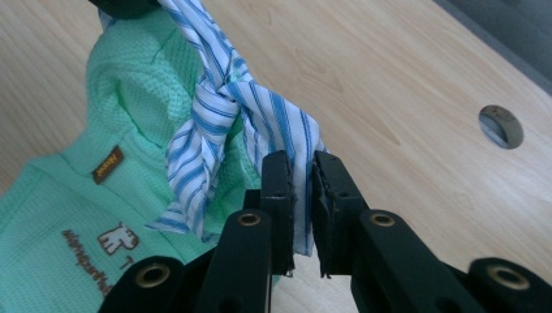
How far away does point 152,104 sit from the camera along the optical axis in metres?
0.129

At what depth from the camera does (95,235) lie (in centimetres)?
18.7

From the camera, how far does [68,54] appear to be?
0.235 metres

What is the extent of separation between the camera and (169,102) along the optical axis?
0.118m

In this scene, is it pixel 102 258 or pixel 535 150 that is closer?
pixel 102 258

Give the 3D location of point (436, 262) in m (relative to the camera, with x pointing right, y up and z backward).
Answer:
(0.032, -0.021, -0.055)

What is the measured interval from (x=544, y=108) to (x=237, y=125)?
0.362 metres

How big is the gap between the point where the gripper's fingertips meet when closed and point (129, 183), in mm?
132

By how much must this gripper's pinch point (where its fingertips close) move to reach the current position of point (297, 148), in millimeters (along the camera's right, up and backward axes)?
(-2, 9, 21)

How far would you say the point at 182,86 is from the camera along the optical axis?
0.395 ft

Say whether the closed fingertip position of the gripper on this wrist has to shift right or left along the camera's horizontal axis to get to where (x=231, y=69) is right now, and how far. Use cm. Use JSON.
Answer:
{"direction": "left", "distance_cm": 2.4}

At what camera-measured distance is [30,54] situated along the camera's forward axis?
230mm

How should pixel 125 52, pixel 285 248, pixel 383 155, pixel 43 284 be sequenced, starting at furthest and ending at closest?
pixel 383 155
pixel 43 284
pixel 125 52
pixel 285 248

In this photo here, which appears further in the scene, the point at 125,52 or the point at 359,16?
the point at 359,16

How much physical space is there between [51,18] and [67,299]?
0.228 metres

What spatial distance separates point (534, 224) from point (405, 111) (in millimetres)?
148

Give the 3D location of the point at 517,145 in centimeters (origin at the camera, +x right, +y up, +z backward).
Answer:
(23.8, 1.1, -27.6)

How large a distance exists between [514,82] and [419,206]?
0.199 meters

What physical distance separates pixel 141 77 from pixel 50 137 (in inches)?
5.71

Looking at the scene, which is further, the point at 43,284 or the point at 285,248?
the point at 43,284

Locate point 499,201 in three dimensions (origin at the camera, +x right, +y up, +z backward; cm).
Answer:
(19.9, -4.0, -25.0)

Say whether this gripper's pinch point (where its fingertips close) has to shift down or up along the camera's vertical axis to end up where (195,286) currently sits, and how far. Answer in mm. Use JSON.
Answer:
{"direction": "down", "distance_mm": 22}

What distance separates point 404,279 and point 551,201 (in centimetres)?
31.1

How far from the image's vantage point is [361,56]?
0.930 feet

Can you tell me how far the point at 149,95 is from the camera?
0.123 meters

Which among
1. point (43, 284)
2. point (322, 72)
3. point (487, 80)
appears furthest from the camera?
point (487, 80)

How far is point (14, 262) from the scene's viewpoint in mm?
177
